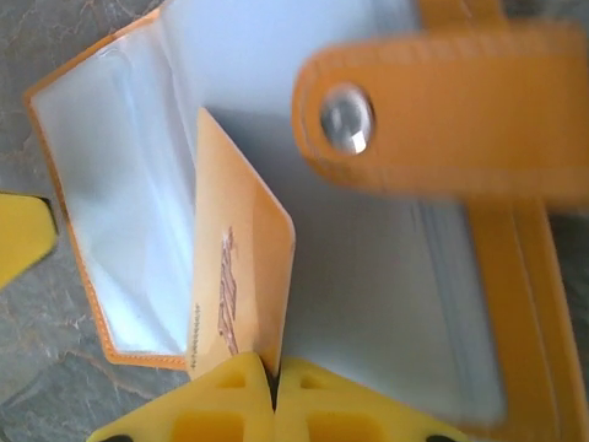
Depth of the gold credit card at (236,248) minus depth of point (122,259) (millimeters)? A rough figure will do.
-54
